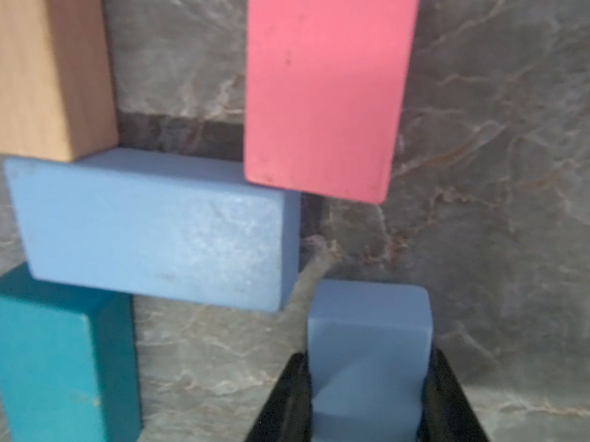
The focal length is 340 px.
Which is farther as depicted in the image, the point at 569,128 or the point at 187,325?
the point at 187,325

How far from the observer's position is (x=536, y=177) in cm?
6.9

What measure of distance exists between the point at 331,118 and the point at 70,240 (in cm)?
6.5

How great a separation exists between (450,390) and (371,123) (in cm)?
6.1

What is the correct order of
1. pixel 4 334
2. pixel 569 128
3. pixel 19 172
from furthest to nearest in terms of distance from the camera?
pixel 4 334 → pixel 19 172 → pixel 569 128

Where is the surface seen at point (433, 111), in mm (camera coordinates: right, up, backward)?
(31, 23, -69)

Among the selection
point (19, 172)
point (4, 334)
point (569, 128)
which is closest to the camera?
point (569, 128)

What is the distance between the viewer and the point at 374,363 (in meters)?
0.083

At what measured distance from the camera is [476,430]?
67 mm

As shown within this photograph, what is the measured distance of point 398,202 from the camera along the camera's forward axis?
80 millimetres

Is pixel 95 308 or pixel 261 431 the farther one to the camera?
pixel 95 308

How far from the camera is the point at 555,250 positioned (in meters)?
0.074

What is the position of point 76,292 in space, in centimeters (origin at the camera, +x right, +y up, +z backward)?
(-5.4, -1.6, -10.2)

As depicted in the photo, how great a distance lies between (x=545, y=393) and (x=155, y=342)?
0.116 metres

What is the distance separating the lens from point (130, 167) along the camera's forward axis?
8.0cm

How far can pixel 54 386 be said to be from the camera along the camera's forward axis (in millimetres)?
111

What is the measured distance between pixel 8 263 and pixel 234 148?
0.261 feet

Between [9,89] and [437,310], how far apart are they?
10.6cm

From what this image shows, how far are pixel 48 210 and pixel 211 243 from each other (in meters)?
0.036

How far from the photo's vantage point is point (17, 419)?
0.120 meters

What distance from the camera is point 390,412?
0.286ft

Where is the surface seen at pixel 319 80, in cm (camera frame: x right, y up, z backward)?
(0.5, 2.4, -5.9)

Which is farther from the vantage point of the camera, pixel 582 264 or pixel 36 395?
pixel 36 395
